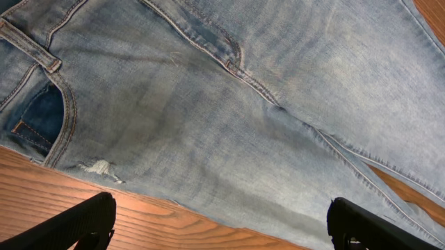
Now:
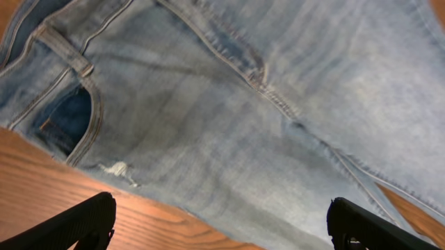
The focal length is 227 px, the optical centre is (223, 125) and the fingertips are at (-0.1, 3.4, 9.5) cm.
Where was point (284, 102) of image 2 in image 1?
[263, 86]
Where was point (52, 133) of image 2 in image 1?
[26, 135]
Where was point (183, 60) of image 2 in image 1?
[157, 49]
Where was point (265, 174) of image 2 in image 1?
[252, 159]
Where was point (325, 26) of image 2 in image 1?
[299, 6]
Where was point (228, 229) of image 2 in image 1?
[219, 216]
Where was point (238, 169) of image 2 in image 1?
[224, 156]
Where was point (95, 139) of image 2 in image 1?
[71, 139]
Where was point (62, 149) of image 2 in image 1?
[40, 151]
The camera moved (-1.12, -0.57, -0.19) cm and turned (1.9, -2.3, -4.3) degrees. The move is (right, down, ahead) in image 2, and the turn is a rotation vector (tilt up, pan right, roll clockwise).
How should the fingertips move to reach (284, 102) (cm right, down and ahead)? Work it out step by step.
Match in image 1: (263, 86)
Lens distortion: small
With the camera's turn undone = (263, 86) rotated by (-1.9, 2.3, 4.3) degrees = (275, 97)
Disparity in x = 275 − 284 = -9 px, too small to triangulate
Estimated depth ≈ 27.6 cm
Right of the camera = (x − centre x) × depth ÷ focal length = (284 − 223) × 27.6 ÷ 227 = 7.4 cm
Down from the camera = (y − centre y) × depth ÷ focal length = (102 − 125) × 27.6 ÷ 227 = -2.8 cm
Offset = (right, down, depth) − fingertips = (7.4, -2.8, 27.6) − (-0.1, 3.4, 9.5) = (7.5, -6.2, 18.1) cm
Between the fingers? no
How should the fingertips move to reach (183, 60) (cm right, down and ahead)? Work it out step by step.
Match in image 1: (157, 49)
Lens distortion: small, but the point shifts too little to triangulate reliably
Estimated depth ≈ 23.8 cm
Right of the camera = (x − centre x) × depth ÷ focal length = (183 − 223) × 23.8 ÷ 227 = -4.2 cm
Down from the camera = (y − centre y) × depth ÷ focal length = (60 − 125) × 23.8 ÷ 227 = -6.8 cm
Offset = (right, down, depth) − fingertips = (-4.2, -6.8, 23.8) − (-0.1, 3.4, 9.5) = (-4.1, -10.2, 14.3) cm
Between the fingers? no
